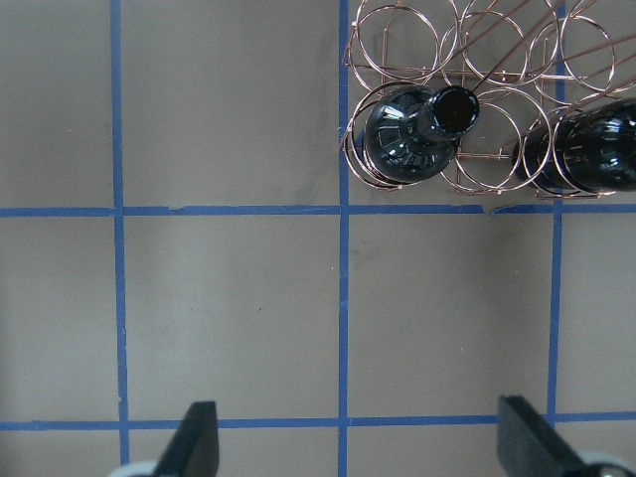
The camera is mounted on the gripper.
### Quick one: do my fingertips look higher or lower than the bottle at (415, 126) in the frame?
lower

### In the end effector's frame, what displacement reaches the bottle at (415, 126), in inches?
1.9 inches right; 4.6 inches up; 5.7 inches forward

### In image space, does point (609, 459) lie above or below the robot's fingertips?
below

